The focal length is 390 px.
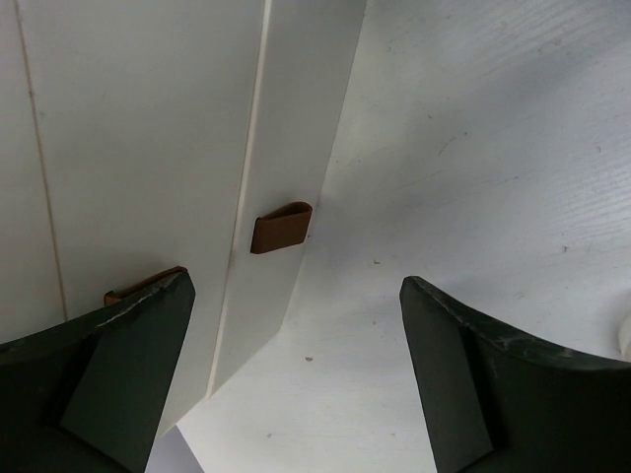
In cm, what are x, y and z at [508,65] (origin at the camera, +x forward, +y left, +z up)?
(16.3, -8.5, 7.4)

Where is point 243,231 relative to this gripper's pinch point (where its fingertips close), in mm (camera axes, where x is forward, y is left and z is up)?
(29, 24, 21)

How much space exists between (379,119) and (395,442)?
225 mm

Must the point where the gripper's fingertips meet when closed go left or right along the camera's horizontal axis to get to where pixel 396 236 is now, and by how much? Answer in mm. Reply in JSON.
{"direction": "right", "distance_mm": 56}

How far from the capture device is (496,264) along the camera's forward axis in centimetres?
19.5

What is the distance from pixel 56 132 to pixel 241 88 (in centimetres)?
6.5

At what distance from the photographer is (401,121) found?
0.195m

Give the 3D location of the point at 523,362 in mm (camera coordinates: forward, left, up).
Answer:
(66, -37, -21)

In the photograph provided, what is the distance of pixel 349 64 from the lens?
19.4 cm

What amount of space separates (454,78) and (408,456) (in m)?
0.251

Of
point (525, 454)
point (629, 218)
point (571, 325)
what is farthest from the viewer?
point (571, 325)

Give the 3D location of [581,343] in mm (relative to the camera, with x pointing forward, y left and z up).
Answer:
(187, -134, -51)

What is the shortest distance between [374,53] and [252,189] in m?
0.093

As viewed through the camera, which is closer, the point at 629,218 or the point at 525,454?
the point at 525,454

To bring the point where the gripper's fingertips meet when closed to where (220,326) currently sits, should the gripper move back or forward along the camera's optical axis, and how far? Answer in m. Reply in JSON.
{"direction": "forward", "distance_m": 0.053}

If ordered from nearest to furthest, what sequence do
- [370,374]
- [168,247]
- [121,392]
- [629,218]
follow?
1. [121,392]
2. [168,247]
3. [629,218]
4. [370,374]

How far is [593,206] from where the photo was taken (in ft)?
0.541

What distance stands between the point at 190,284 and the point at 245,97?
0.074 meters

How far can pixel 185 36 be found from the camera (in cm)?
10.5

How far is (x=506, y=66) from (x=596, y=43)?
1.22 inches

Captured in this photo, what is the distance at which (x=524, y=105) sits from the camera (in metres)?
0.165

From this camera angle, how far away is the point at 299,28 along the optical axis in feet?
0.484

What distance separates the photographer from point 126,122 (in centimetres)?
10.0

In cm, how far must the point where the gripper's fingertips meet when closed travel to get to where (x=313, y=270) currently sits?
11.2

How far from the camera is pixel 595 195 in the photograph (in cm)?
16.3

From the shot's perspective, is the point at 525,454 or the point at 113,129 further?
the point at 113,129

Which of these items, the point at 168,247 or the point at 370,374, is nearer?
the point at 168,247
